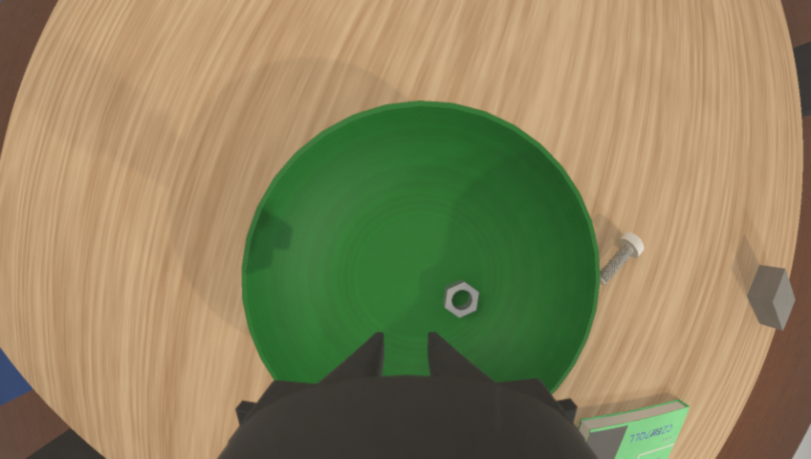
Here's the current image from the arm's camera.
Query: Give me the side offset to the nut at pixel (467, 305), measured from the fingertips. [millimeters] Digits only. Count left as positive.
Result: -38
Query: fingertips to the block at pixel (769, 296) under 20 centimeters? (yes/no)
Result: No
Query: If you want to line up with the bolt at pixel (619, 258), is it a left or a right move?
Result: right
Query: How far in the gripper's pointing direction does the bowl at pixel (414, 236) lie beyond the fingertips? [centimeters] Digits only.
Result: 6.9
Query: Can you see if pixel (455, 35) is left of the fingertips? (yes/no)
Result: No
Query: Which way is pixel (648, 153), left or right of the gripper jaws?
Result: right
